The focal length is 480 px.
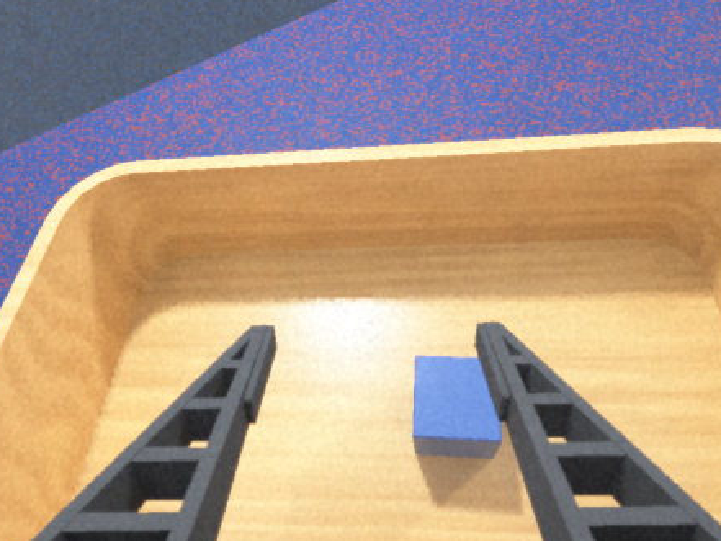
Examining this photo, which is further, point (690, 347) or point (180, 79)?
point (180, 79)

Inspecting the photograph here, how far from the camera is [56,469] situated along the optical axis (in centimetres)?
16.8

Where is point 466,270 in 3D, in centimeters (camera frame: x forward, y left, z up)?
(20.3, -4.6, 0.0)

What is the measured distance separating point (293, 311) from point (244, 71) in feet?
0.602

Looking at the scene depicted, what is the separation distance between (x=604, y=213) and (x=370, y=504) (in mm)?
142

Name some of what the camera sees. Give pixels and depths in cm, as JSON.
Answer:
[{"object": "cube", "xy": [453, 409], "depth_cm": 14.7}, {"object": "bin", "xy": [380, 286], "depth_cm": 20.5}]

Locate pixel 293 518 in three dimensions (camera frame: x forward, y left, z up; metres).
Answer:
(0.161, 0.023, -0.084)

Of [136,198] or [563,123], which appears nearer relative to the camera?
[136,198]

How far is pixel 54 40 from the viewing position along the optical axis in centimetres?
223.8

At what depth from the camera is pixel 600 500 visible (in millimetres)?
151

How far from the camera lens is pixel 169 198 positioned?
19.4 cm

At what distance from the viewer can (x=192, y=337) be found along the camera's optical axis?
0.668 ft

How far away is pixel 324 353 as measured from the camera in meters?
0.191

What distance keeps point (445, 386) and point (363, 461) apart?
0.043 metres

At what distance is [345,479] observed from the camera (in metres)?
0.165

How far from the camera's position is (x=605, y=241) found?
202 millimetres

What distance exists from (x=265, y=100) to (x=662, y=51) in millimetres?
230

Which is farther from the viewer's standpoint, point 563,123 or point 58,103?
point 58,103
